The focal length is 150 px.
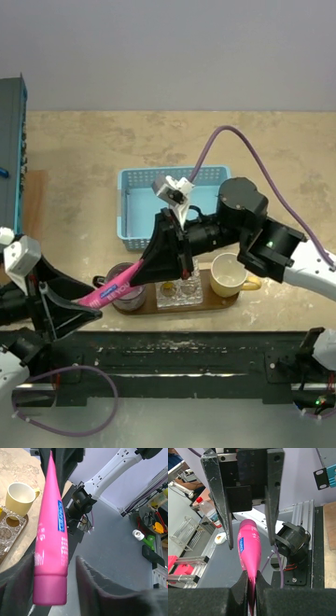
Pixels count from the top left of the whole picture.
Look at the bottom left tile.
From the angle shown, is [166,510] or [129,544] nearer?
[129,544]

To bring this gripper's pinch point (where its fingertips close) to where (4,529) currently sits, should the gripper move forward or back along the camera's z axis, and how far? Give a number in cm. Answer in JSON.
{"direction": "forward", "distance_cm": 20.7}

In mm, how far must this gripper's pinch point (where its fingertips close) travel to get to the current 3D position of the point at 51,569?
28

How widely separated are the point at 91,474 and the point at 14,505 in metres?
0.541

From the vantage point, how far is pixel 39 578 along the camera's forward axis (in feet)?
0.380

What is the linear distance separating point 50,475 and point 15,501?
11.45 inches

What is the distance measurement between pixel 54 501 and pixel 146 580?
2.246 ft

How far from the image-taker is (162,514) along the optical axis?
1383 millimetres

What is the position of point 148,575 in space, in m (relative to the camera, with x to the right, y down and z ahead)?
(0.288, 0.197, 0.732)

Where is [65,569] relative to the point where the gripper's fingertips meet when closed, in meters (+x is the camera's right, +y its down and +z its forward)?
(0.013, 0.006, -0.021)

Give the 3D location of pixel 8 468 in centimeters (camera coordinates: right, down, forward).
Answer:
(-33.3, -28.3, 62.5)

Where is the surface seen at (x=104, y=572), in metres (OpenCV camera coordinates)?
(0.074, 0.156, 0.592)

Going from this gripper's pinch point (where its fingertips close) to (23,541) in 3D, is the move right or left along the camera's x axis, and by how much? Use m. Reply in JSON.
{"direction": "left", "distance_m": 0.174}

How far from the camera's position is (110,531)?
76.0 centimetres

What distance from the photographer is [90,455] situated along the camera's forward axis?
2.521 ft

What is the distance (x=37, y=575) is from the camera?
117mm

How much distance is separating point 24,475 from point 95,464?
362 millimetres

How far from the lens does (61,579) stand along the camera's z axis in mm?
119

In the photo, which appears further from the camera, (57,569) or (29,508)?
(29,508)

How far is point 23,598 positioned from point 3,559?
351 mm

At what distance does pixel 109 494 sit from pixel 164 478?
265mm

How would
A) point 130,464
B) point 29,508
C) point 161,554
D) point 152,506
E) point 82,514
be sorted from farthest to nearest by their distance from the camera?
point 152,506 → point 161,554 → point 82,514 → point 130,464 → point 29,508

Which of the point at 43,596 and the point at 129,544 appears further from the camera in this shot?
the point at 129,544

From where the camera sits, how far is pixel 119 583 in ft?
2.002

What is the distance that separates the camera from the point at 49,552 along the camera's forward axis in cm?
12.2

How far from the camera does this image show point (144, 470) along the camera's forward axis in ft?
2.503

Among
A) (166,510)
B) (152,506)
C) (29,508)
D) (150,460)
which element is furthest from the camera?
(166,510)
